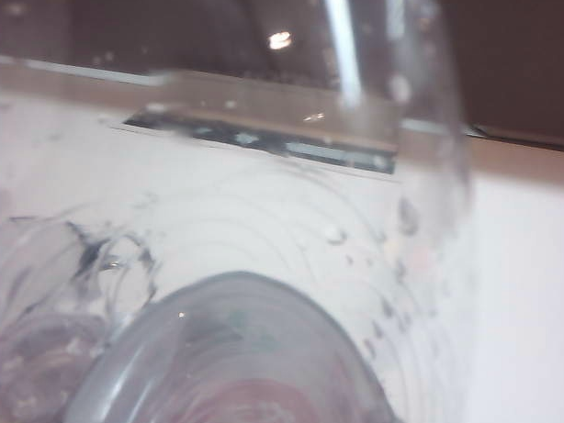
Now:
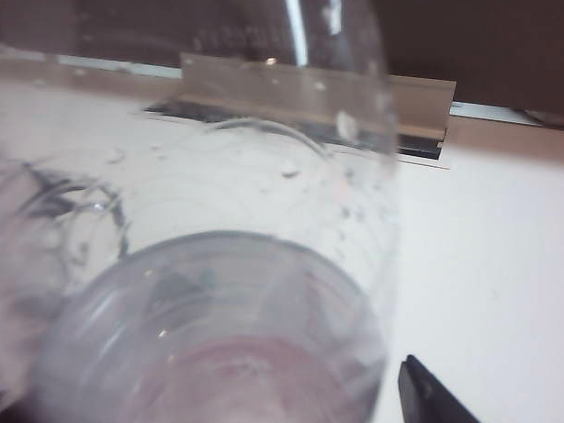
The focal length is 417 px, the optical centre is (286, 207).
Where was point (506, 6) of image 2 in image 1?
[457, 37]
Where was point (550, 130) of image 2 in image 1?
[494, 143]
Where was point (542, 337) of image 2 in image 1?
[482, 337]
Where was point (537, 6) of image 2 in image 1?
[484, 38]
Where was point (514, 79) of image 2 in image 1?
[464, 99]
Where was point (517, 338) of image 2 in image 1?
[463, 338]
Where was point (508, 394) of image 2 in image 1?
[456, 385]
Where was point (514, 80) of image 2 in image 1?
[464, 100]
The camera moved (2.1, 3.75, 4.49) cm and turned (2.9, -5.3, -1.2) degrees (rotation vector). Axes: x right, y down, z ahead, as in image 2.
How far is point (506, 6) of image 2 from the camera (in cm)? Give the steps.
In image 1: (457, 37)
Lens distortion: small
With the camera's turn undone = (457, 37) rotated by (-2.9, 5.3, 1.2) degrees = (504, 58)
Parallax in y = 58 - 6 = 52 px
Pixels from centre = 58 - 207 = -149 px
Depth = (focal length * move down - pixels from centre * move ahead) / parallax = (417 * 3.75 - (-149) * 4.49) / 52 = (1563.75 - (-669.01)) / 52 = 2232.76 / 52 = 42.9 cm
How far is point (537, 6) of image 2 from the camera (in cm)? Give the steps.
In image 1: (484, 38)
Lens distortion: small
With the camera's turn undone = (484, 38) rotated by (-2.9, 5.3, 1.2) degrees = (533, 59)
Parallax in y = 59 - 6 = 53 px
Pixels from centre = 59 - 207 = -148 px
Depth = (focal length * move down - pixels from centre * move ahead) / parallax = (417 * 3.75 - (-148) * 4.49) / 53 = (1563.75 - (-664.52)) / 53 = 2228.27 / 53 = 42.0 cm
